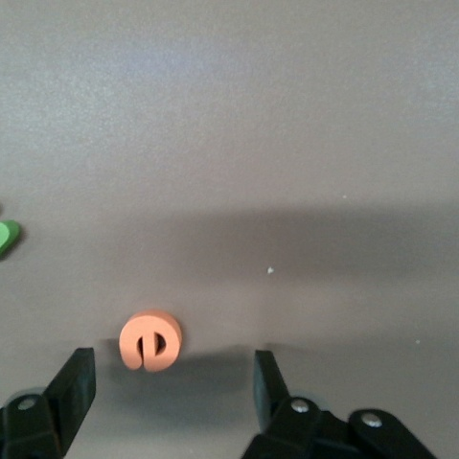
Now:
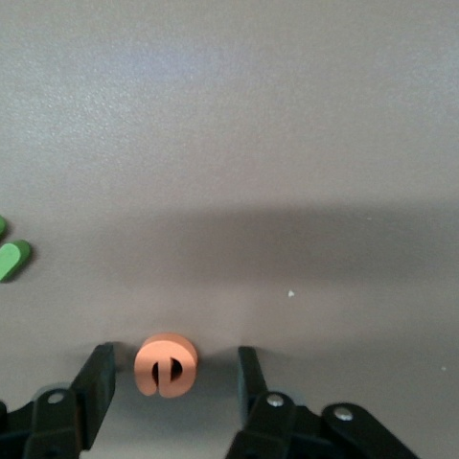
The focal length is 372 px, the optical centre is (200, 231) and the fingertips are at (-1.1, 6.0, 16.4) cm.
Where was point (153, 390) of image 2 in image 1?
[139, 364]
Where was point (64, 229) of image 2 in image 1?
[52, 209]
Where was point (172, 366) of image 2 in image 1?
[156, 341]
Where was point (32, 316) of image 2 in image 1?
[20, 294]
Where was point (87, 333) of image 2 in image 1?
[74, 312]
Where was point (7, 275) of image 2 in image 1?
out of view
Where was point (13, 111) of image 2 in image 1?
[2, 95]
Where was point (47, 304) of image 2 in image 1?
[35, 282]
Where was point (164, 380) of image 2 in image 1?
[149, 355]
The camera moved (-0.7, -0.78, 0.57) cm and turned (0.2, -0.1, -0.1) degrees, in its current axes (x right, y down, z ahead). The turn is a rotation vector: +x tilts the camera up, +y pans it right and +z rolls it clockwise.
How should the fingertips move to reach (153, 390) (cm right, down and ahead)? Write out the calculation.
Match in image 1: (139, 364)
Lens distortion: small
Without the rotation = (139, 364) rotated by (-0.2, 0.1, 0.1) degrees = (139, 365)
Parallax in y = 365 - 390 = -25 px
Pixels from centre = 365 - 231 = 134 px
Depth = (focal length × move down - pixels from centre × move ahead) / parallax = (372 × (-0.78) - 134 × 0.57) / (-25) = (-290.16 - 76.38) / (-25) = -366.54 / (-25) = 14.7 cm
Right of the camera = (x - centre x) × depth / focal length = (153 - 200) × 14.7 / 372 = -1.9 cm
Down from the camera = (y - centre y) × depth / focal length = (390 - 231) × 14.7 / 372 = 6.3 cm
Offset = (right, down, depth) - fingertips = (-1.9, 6.3, 14.7) - (-1.1, 6.0, 16.4) = (-0.8, 0.3, -1.7) cm
Between the fingers? yes
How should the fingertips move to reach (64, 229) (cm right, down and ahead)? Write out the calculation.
Match in image 1: (52, 209)
Lens distortion: small
Without the rotation = (52, 209) rotated by (-0.2, 0.1, 0.1) degrees = (53, 210)
Parallax in y = 210 - 229 = -19 px
Pixels from centre = 210 - 231 = -21 px
Depth = (focal length × move down - pixels from centre × move ahead) / parallax = (372 × (-0.78) - (-21) × 0.57) / (-19) = (-290.16 - (-11.97)) / (-19) = -278.19 / (-19) = 14.6 cm
Right of the camera = (x - centre x) × depth / focal length = (64 - 200) × 14.6 / 372 = -5.3 cm
Down from the camera = (y - centre y) × depth / focal length = (229 - 231) × 14.6 / 372 = -0.1 cm
Offset = (right, down, depth) - fingertips = (-5.3, -0.1, 14.6) - (-1.1, 6.0, 16.4) = (-4.2, -6.1, -1.8) cm
Between the fingers? no
